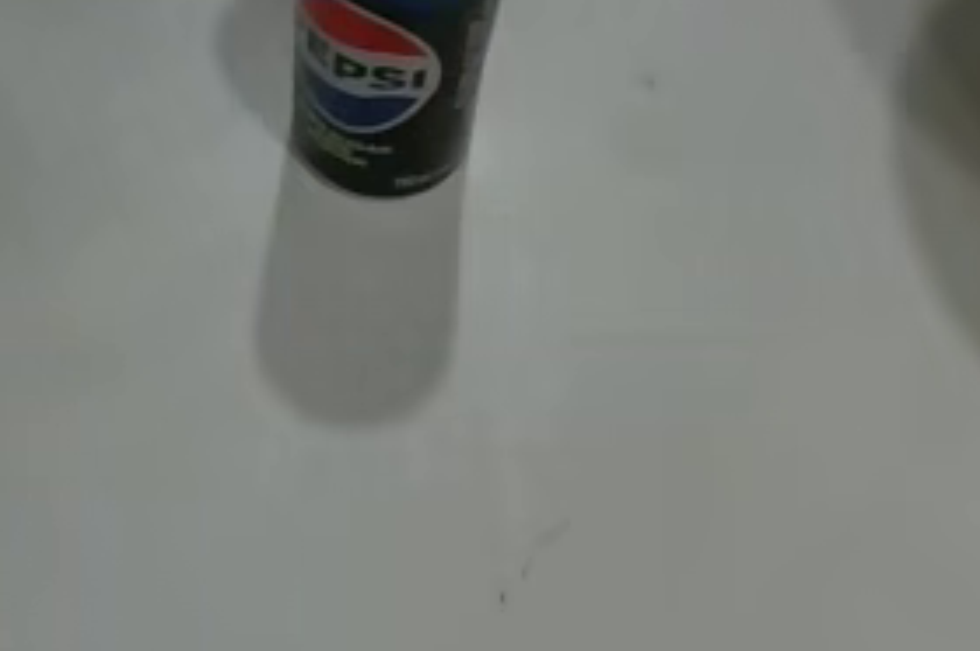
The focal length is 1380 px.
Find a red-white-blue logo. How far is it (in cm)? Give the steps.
Position in the image: (351, 68)
Edges: (299, 38), (421, 106)
Span in pixels = √((421 − 299)² + (106 − 38)²) = 140 px
Physical span ≈ 3.5 cm
Depth = focal length × physical span ÷ span in pixels = 1380 × 3.5 ÷ 140 = 34.5 cm
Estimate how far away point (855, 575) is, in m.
0.362
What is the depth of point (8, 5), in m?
0.397
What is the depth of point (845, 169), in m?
0.409
